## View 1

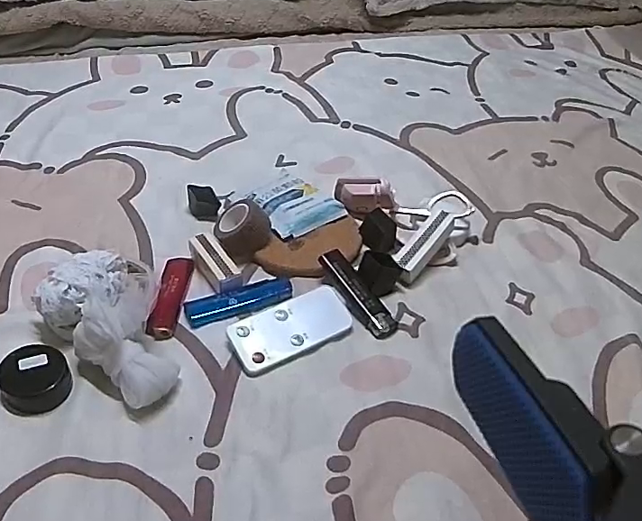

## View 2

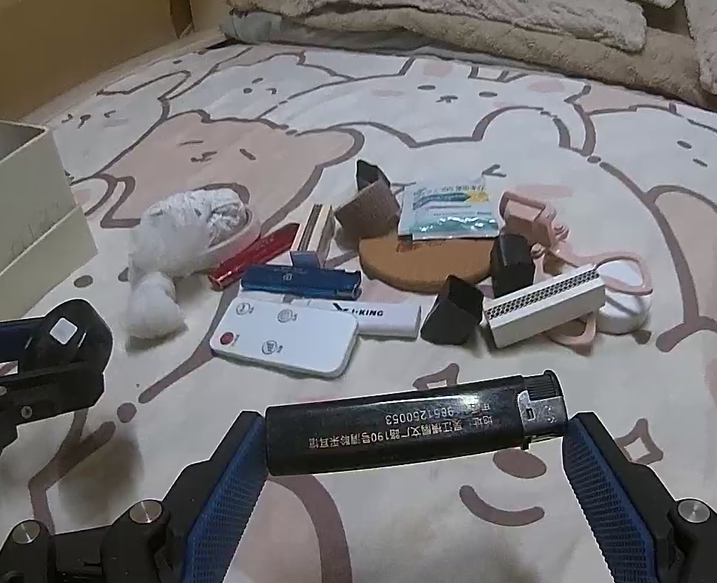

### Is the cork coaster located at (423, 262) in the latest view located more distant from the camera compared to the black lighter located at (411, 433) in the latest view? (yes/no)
Yes.

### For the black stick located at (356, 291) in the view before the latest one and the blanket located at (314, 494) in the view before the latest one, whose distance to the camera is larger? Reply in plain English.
Of the pair the black stick located at (356, 291) in the view before the latest one and the blanket located at (314, 494) in the view before the latest one, the one farther out is the black stick.

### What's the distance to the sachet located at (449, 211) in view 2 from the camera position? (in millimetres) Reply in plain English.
The range from the camera to the sachet located at (449, 211) in view 2 is 310 millimeters.

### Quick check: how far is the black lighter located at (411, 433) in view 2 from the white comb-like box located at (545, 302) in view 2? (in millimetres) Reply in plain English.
Measured in 3D, the distance from the black lighter located at (411, 433) in view 2 to the white comb-like box located at (545, 302) in view 2 is 140 millimeters.

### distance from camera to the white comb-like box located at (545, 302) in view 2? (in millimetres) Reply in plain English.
The depth at the white comb-like box located at (545, 302) in view 2 is 219 millimeters.

